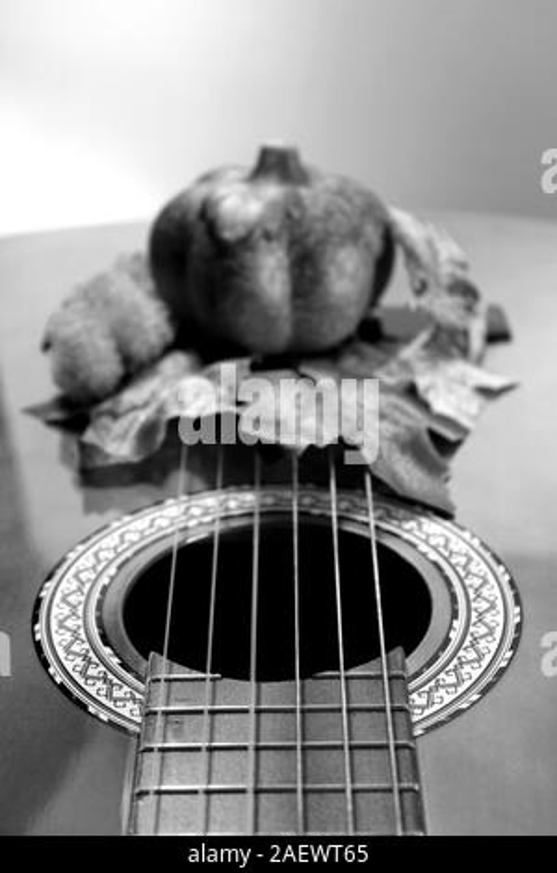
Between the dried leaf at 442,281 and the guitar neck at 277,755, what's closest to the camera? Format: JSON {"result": "guitar neck"}
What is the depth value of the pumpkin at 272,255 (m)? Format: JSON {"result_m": 0.539}
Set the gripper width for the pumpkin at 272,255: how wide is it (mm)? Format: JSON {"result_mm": 76}
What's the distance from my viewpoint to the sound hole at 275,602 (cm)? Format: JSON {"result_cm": 51.9}
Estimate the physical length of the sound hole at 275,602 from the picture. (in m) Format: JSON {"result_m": 0.088}
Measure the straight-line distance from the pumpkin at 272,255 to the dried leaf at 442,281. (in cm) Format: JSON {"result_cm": 6.7}
